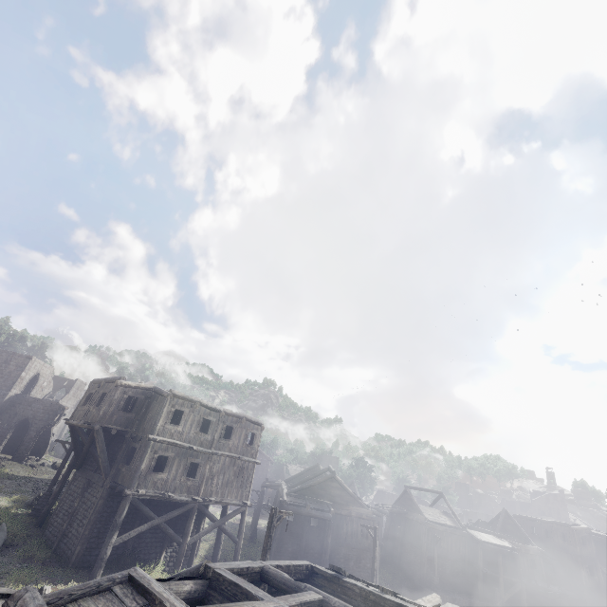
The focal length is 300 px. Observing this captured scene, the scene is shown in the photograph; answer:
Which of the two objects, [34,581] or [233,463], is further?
[233,463]

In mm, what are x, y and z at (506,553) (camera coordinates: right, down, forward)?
(22246, 27328, 33188)

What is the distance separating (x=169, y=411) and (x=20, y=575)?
8850mm

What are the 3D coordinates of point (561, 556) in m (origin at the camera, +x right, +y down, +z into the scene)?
(31.82, 31.23, 37.50)

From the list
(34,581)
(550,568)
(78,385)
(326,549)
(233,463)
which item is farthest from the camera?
(78,385)

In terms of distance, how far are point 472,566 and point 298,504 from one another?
22940 millimetres

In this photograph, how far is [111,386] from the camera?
1991cm

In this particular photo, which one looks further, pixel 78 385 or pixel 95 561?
pixel 78 385

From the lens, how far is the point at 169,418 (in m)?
19.4

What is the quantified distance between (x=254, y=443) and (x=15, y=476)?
85.3ft

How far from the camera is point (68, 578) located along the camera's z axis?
1480 cm

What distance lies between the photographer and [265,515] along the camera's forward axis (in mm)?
50375

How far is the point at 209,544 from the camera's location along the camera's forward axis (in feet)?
91.3

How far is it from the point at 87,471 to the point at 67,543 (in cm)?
383

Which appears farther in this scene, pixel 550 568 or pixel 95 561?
pixel 550 568

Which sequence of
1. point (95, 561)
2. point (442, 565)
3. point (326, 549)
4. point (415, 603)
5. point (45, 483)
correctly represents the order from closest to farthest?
point (415, 603), point (95, 561), point (326, 549), point (45, 483), point (442, 565)

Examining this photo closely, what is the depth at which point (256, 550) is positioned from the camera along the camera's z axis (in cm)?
2970

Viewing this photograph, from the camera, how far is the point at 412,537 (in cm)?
3641

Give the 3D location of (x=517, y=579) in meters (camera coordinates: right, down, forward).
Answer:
(22.73, 29.38, 32.25)

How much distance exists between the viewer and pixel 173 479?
1881 centimetres

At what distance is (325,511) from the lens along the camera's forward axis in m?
29.7

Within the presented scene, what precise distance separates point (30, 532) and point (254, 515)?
77.8 feet

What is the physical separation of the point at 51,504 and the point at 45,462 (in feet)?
65.5
